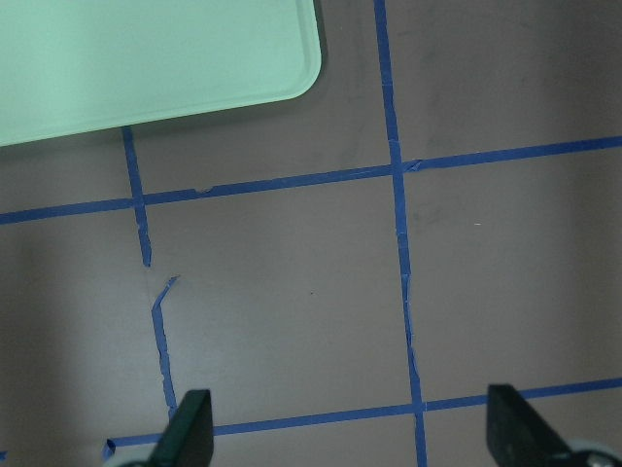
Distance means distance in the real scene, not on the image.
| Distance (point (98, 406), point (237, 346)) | 15.2 cm |
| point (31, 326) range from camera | 43.7 cm |
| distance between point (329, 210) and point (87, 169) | 22.9 cm |
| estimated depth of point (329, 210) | 42.7 cm |
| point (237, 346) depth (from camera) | 44.2 cm |
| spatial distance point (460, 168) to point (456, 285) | 11.2 cm |
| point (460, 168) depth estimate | 42.3 cm |
